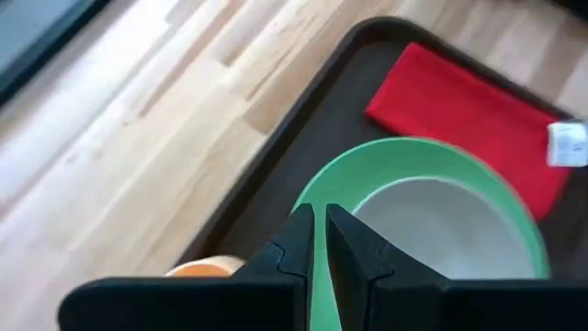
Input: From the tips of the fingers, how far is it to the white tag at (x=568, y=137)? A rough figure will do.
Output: 37 cm
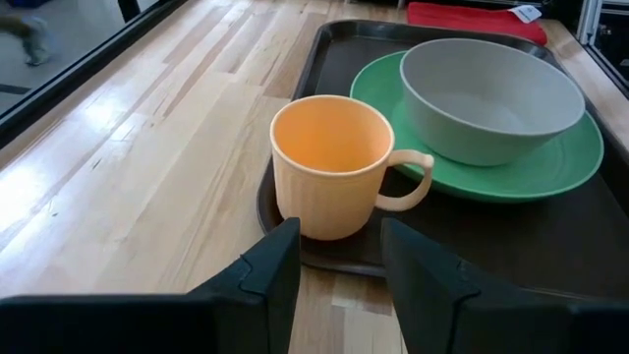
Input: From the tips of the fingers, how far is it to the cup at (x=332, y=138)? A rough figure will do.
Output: 17 cm
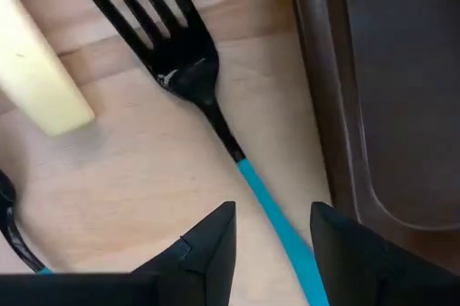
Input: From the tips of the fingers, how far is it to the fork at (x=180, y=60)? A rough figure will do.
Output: 7 cm
